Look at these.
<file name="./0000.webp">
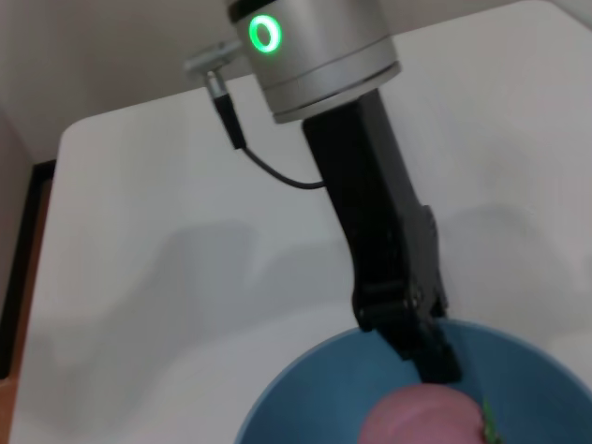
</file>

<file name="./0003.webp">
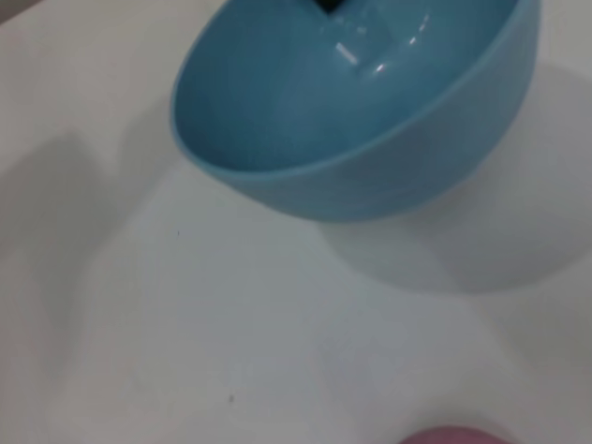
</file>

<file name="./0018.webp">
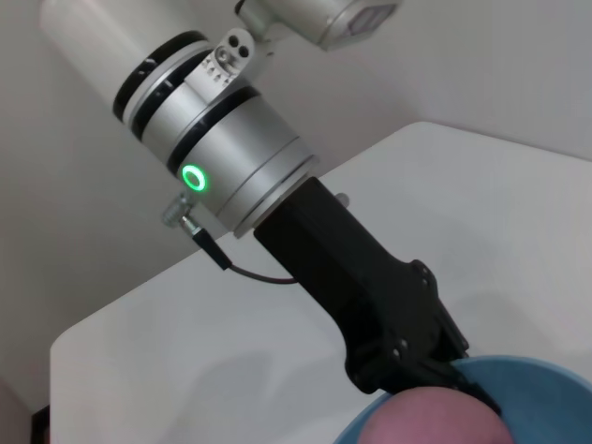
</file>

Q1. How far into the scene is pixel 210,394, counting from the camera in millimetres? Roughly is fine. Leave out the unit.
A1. 550

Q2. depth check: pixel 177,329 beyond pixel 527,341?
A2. yes

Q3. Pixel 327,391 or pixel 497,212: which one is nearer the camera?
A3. pixel 327,391

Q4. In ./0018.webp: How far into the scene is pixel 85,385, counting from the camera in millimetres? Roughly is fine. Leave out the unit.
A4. 648

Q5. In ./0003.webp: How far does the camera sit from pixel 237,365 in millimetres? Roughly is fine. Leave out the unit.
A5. 250

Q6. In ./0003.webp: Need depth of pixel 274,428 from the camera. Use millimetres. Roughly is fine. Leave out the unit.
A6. 228

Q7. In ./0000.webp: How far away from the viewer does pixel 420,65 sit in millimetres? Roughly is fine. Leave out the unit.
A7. 646

